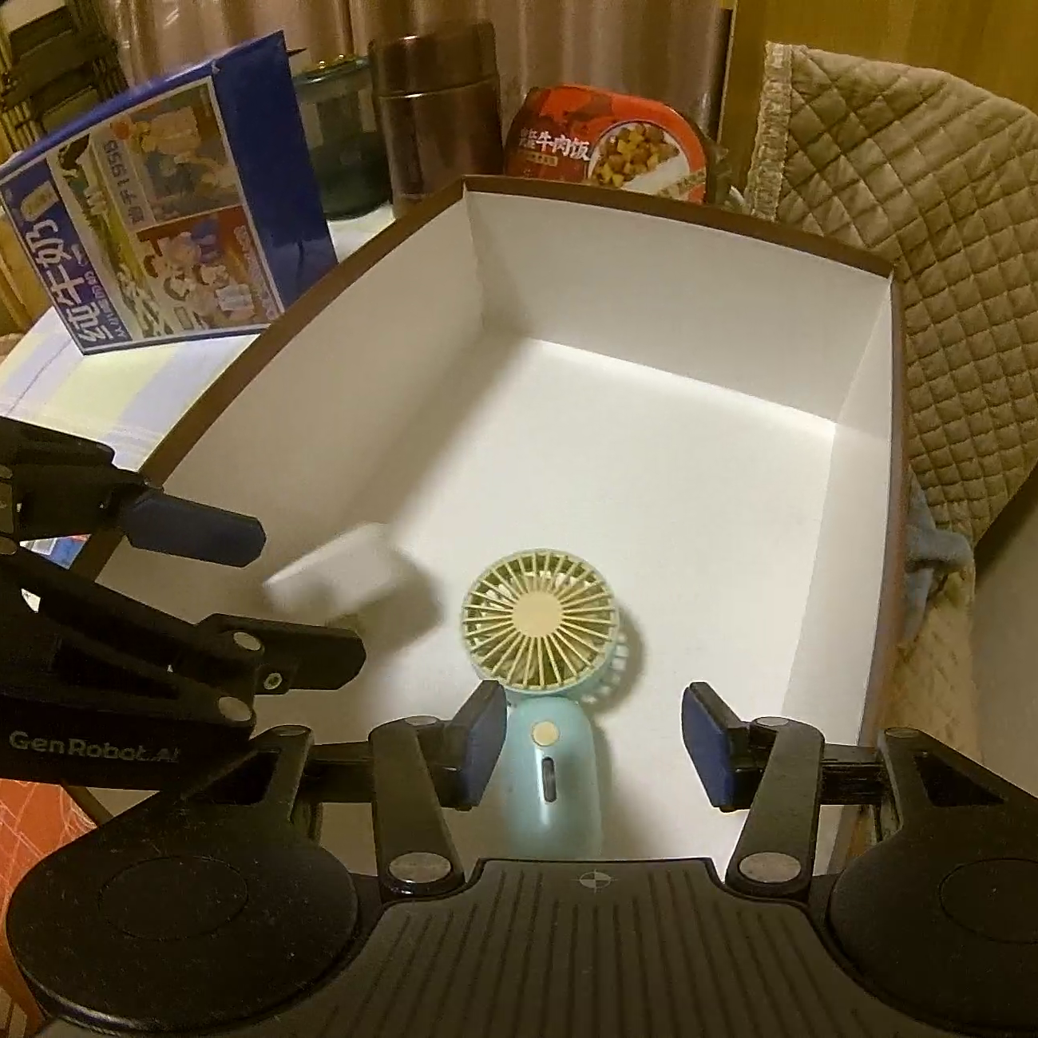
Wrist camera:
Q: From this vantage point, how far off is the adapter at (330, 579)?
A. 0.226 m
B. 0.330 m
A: A.
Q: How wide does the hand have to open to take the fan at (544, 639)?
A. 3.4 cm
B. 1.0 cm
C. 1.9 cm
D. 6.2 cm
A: D.
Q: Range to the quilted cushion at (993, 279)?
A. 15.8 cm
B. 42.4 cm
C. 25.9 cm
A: B.
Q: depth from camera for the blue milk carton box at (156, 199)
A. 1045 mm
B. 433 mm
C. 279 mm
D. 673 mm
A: C.
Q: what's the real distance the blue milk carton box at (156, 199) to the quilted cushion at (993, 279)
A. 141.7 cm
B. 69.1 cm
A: B.
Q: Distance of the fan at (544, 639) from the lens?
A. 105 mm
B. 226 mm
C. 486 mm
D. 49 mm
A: B.
